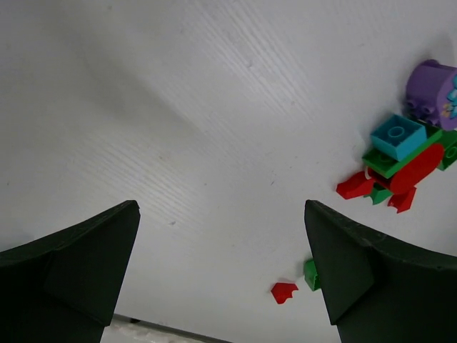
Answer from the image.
In the frame, the white board at 221,113 relative to the purple lego at 432,82 is on the left.
To place the green brick at 378,161 at the white board at 221,113, the robot would have to move it horizontally to the left in the image.
Along the image's vertical axis, the purple lego at 432,82 is displaced from the green brick at 378,161 in this direction: up.
